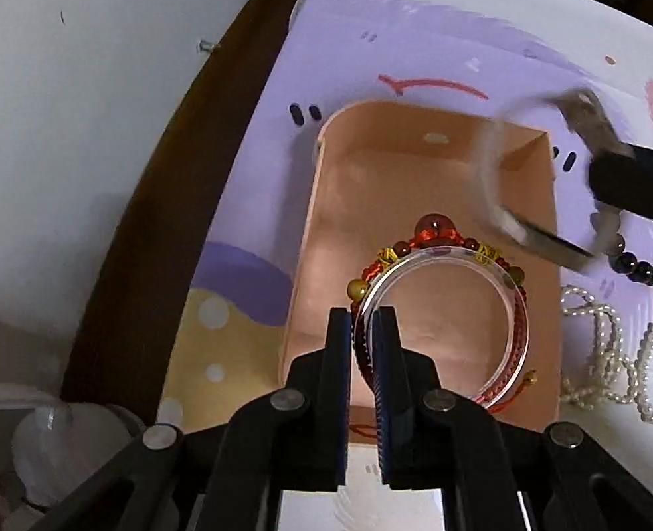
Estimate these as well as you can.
which one is more distant the spot at pixel (521, 318) or the spot at pixel (504, 117)
Answer: the spot at pixel (504, 117)
which one is more distant the spot at pixel (56, 258) or the spot at pixel (590, 318)
Answer: the spot at pixel (56, 258)
How far off is the spot at pixel (635, 445) from whoever took this picture?
Answer: 18.7 centimetres
